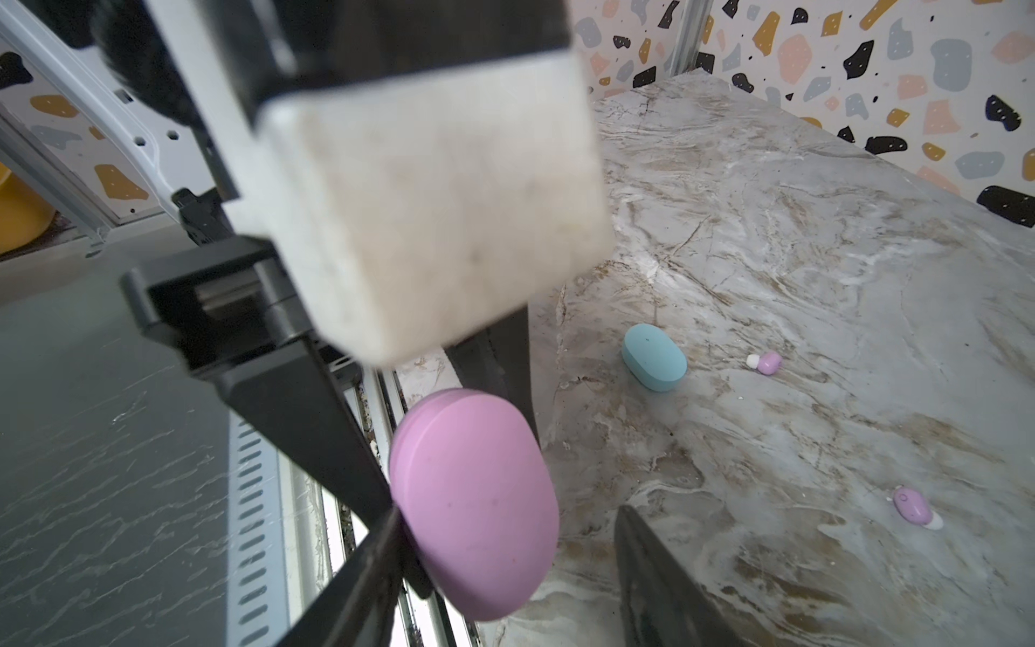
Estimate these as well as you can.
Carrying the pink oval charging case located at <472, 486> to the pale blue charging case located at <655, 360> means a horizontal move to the right in the frame.
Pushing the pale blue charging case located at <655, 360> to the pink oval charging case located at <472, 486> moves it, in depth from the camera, closer
